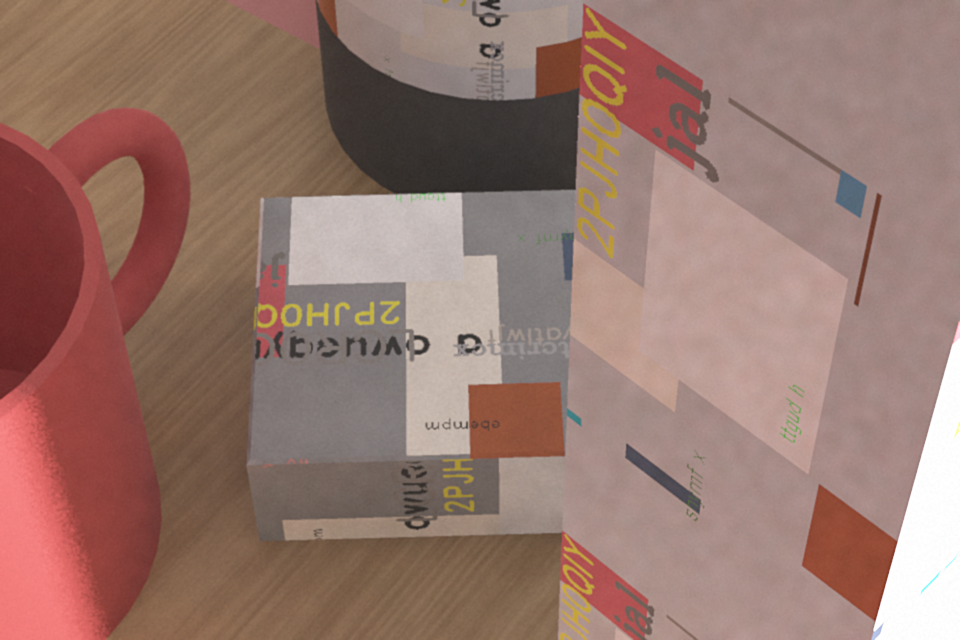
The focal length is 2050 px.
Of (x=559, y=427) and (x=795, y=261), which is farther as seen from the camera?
(x=559, y=427)

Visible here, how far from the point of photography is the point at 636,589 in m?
0.298

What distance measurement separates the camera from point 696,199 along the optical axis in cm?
22.9

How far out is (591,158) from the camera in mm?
240

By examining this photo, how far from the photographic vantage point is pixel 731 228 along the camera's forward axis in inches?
8.95

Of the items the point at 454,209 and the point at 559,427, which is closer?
the point at 559,427

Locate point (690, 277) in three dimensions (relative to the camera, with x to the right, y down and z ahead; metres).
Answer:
(0.025, -0.005, 0.239)

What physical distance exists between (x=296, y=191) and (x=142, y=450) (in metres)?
0.103

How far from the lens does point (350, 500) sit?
421 mm

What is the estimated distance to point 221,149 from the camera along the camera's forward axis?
1.654 ft

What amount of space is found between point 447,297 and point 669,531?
0.533 feet

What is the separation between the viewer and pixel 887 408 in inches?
8.89

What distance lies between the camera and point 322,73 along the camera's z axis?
1.650 feet

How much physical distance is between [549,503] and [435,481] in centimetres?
2.5

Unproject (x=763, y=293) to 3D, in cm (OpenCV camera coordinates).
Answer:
(3.2, -0.3, 23.0)

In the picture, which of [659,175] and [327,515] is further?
[327,515]

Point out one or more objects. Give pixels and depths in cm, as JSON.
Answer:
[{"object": "mug", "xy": [85, 384], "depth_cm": 37.0}]

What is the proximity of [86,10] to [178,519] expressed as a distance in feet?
0.533
